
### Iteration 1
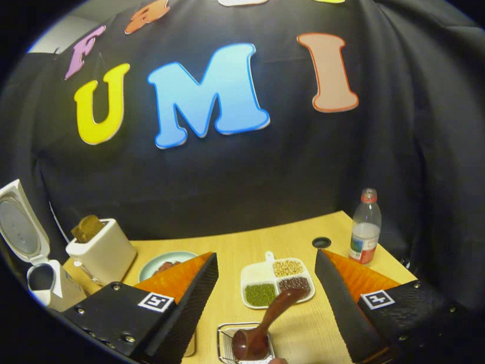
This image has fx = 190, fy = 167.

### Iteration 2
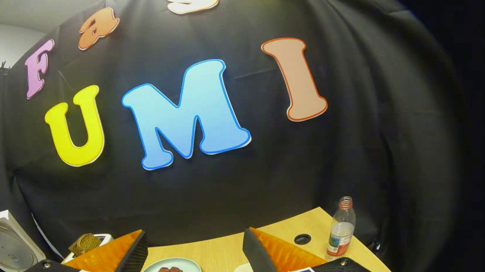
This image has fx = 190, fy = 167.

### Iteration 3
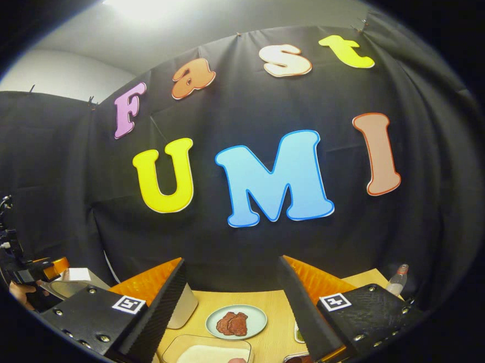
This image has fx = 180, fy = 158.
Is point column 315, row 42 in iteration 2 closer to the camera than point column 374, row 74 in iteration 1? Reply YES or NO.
NO.
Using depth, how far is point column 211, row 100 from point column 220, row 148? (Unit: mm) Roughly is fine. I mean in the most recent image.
225 millimeters.
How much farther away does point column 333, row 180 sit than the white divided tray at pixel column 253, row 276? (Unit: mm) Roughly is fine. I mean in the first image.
115 millimeters.
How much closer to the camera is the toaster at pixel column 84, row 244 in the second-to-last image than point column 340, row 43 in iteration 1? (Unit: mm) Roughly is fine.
66 millimeters.
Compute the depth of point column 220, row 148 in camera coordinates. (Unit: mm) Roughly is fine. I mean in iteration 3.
588 millimeters.
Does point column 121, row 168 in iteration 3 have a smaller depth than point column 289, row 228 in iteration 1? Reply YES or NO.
NO.
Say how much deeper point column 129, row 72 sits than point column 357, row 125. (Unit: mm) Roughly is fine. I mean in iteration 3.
1173 millimeters.
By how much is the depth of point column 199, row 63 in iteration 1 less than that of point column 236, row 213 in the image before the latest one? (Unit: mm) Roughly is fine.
112 millimeters.
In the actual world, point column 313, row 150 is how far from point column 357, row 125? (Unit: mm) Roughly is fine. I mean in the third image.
188 millimeters.
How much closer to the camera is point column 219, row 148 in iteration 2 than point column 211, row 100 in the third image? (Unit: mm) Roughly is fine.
85 millimeters.
